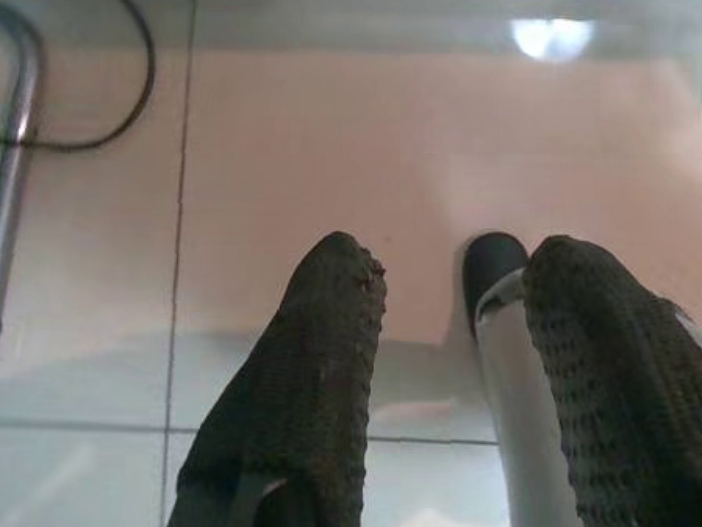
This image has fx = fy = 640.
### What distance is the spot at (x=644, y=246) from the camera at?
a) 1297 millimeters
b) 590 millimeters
b

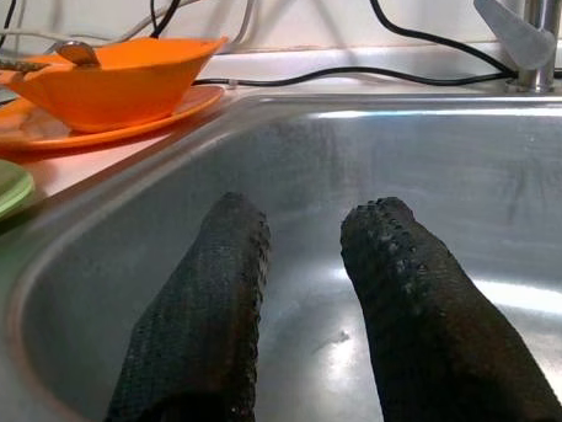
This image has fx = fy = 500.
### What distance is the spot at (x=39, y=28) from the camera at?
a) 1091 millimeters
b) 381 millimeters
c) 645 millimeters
c

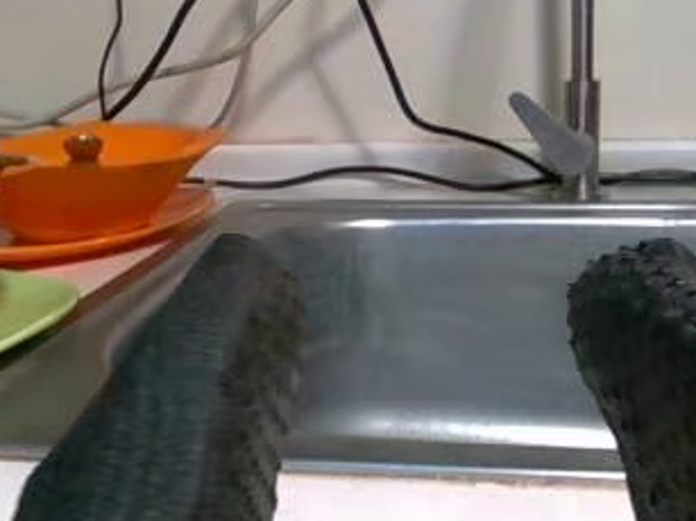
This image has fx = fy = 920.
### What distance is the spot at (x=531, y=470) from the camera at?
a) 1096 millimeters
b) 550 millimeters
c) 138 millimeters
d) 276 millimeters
d

